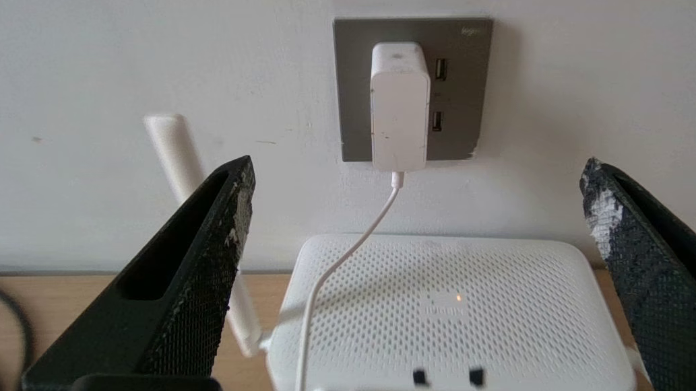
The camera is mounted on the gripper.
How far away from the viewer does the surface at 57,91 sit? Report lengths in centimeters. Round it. The camera is 26 centimeters from the surface at 57,91.
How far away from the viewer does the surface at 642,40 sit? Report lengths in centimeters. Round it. The camera is 22 centimeters from the surface at 642,40.
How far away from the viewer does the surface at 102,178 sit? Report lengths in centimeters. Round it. The camera is 29 centimeters from the surface at 102,178.
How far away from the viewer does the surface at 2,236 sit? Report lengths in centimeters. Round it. The camera is 33 centimeters from the surface at 2,236.
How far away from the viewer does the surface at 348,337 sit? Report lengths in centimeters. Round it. The camera is 26 centimeters from the surface at 348,337.
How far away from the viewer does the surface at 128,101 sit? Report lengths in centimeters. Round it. The camera is 26 centimeters from the surface at 128,101.
